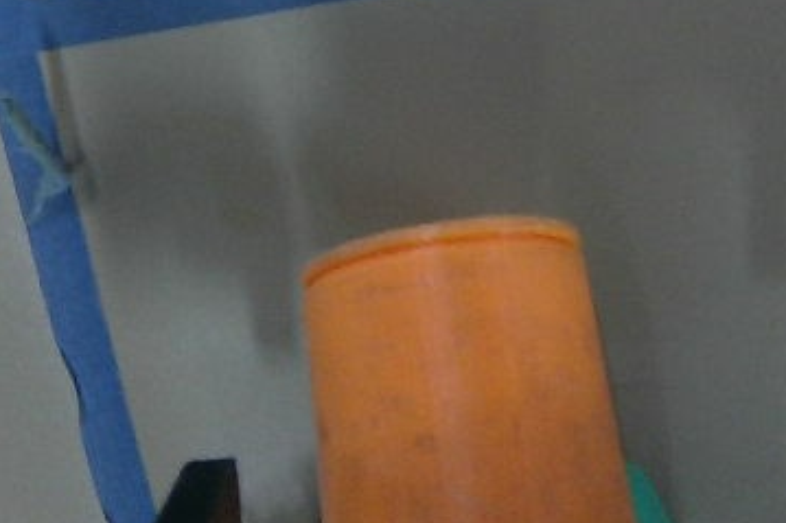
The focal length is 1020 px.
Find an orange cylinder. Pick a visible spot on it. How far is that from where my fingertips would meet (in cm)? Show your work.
Where the fingertips would meet: at (535, 479), depth ≈ 16.0 cm
Orange cylinder: at (474, 471), depth ≈ 13.4 cm
Forward = object depth − fingertip depth = 13.4 − 16.0 = -2.6 cm
Right of the fingertips ≈ -1.0 cm
Down from the fingertips ≈ -1.0 cm
Distance = √(forward² + right² + down²) = √((-2.6)² + (-1.0)² + (-1.0)²) = 3.0 cm
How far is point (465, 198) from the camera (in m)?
0.18
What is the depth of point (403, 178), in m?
0.18
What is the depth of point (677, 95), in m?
0.18
